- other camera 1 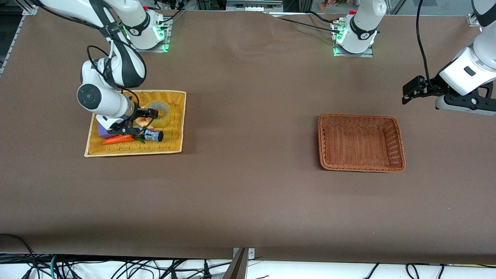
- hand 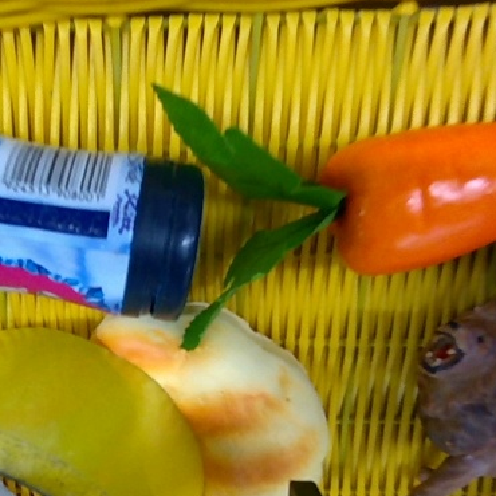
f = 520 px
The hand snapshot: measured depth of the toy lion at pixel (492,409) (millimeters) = 170
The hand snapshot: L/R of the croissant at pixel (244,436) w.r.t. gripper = right
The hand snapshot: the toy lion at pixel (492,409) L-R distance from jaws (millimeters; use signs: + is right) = +116
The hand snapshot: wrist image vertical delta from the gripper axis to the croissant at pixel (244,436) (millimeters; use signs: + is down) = -16
